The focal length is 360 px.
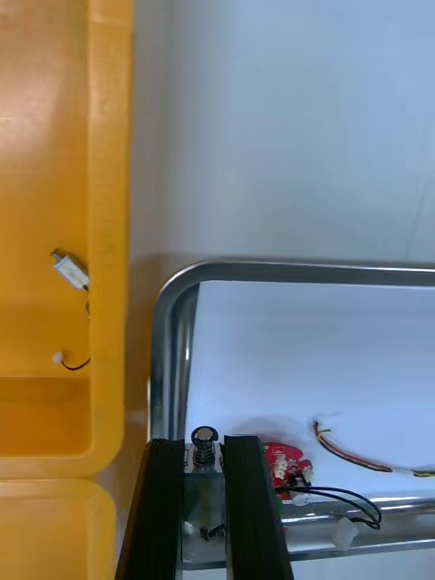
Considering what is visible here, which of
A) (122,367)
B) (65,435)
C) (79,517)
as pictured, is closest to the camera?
(122,367)

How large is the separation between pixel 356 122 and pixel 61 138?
0.18m

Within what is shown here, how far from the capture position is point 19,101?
189mm

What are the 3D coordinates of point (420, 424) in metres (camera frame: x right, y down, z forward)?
(0.183, 0.124, 0.304)

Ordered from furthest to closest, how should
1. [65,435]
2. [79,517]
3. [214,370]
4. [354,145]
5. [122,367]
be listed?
[79,517]
[214,370]
[354,145]
[65,435]
[122,367]

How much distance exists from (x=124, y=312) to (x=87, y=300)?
0.07 metres

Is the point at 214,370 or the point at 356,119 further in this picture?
the point at 214,370

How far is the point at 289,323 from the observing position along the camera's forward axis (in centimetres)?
25.5

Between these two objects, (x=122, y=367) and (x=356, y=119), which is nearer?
(x=122, y=367)

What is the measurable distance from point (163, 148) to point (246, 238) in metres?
0.07

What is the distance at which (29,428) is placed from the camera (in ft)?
0.67

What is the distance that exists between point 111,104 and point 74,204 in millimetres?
86

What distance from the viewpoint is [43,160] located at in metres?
0.20

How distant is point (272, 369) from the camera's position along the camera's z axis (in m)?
0.27

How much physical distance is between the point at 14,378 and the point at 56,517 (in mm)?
132

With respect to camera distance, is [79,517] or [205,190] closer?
[205,190]

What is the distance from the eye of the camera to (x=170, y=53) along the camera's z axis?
0.638 ft

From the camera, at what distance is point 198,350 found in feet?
0.83

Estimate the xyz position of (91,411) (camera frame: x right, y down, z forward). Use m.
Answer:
(-0.060, 0.067, 0.181)

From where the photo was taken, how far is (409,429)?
304mm

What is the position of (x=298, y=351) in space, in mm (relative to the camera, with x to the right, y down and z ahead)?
(66, 52, 264)

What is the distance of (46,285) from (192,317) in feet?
0.31

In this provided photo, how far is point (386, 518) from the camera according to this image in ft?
1.06
